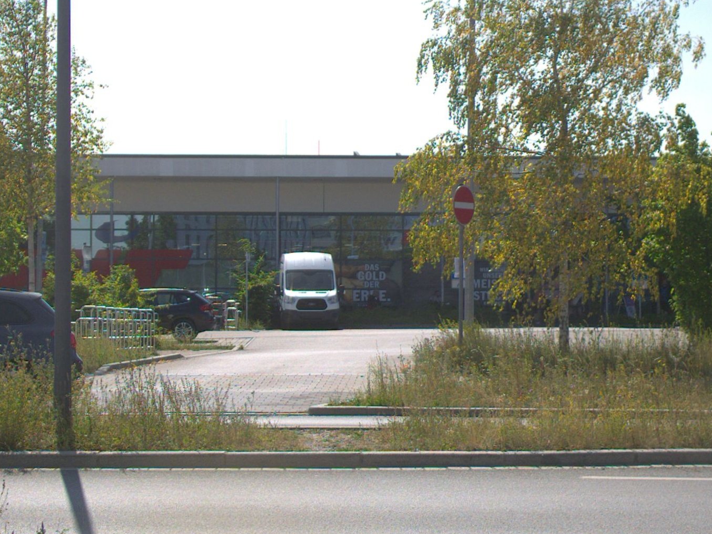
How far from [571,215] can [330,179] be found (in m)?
46.7

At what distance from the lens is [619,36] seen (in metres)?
28.8

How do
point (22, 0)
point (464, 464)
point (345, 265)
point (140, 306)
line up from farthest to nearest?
point (345, 265) → point (140, 306) → point (22, 0) → point (464, 464)

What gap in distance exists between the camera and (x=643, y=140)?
27.5m

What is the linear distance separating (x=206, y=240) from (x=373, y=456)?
60.5 m

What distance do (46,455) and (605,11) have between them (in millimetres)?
16481

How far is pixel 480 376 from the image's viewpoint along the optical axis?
22221 mm

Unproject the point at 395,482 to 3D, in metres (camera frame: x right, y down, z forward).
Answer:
(0.29, 1.55, 13.10)

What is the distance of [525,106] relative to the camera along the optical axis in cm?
2871

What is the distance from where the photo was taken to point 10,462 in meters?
13.9

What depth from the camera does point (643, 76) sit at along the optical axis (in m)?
28.1

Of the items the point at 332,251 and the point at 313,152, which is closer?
the point at 332,251

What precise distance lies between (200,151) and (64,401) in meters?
54.8

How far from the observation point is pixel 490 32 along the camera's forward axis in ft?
98.0

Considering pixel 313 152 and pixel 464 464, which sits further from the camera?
pixel 313 152

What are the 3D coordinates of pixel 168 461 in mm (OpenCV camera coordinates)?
(-1441, 1485, 13868)

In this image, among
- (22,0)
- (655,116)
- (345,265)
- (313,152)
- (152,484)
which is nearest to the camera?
(152,484)

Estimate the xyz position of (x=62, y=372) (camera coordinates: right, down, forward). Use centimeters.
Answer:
(-267, 96, 1645)

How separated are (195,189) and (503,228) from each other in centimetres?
4711

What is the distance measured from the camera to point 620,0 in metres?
29.3

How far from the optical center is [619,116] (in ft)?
92.3

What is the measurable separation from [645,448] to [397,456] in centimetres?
205

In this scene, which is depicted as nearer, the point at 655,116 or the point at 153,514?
the point at 153,514
